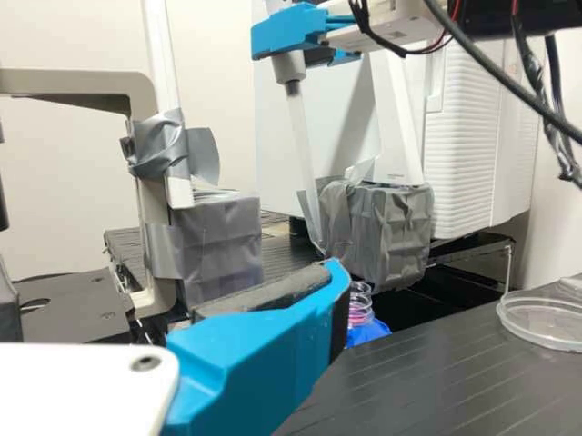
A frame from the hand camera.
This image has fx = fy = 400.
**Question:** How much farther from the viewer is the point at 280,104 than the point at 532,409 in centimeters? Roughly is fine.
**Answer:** About 43 centimeters.

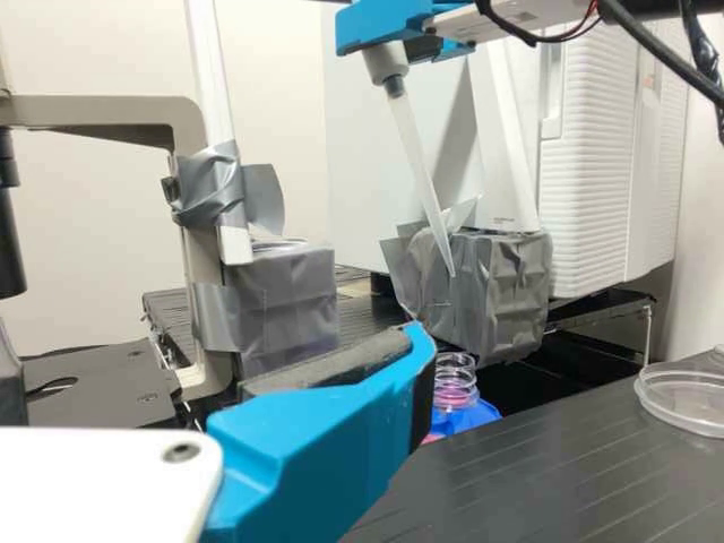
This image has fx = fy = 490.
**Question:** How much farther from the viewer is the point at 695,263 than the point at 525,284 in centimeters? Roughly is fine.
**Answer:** About 23 centimeters.

